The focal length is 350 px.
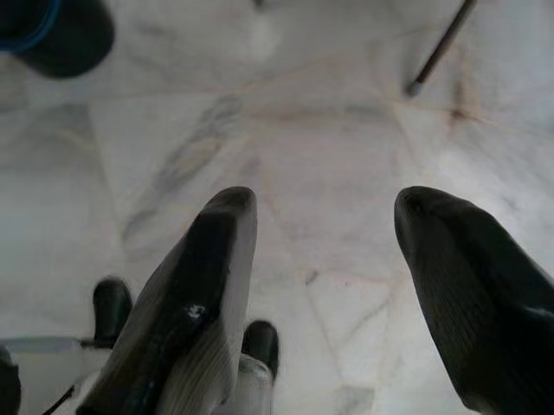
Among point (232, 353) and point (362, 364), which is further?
point (362, 364)

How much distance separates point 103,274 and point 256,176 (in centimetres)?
35.8

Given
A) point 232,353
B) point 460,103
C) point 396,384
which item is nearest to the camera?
point 232,353

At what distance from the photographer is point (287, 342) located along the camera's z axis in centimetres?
64.6

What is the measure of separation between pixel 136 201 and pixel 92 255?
13.6 cm

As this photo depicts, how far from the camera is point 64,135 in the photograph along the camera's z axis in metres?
0.823

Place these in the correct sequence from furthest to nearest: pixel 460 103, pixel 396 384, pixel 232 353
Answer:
pixel 460 103 → pixel 396 384 → pixel 232 353

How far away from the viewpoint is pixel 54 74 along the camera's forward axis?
841mm

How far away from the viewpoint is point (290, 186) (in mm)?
711

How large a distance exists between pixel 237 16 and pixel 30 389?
0.823 meters

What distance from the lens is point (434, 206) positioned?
0.078 meters

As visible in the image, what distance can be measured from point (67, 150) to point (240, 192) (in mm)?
875

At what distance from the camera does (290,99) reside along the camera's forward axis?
785mm

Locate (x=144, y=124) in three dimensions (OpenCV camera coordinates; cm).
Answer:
(-29.6, -17.8, 79.3)

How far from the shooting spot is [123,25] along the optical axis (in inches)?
33.69

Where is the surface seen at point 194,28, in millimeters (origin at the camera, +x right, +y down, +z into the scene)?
(-197, -420, 843)

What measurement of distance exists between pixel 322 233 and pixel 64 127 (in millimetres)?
650

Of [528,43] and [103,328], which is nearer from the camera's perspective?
[103,328]

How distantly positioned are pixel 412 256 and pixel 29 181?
0.927 meters

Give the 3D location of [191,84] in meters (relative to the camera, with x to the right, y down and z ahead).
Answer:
(-0.195, -0.275, 0.808)

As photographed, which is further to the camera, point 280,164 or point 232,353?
point 280,164

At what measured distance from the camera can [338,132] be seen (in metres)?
0.749

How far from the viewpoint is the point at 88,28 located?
2.593 ft
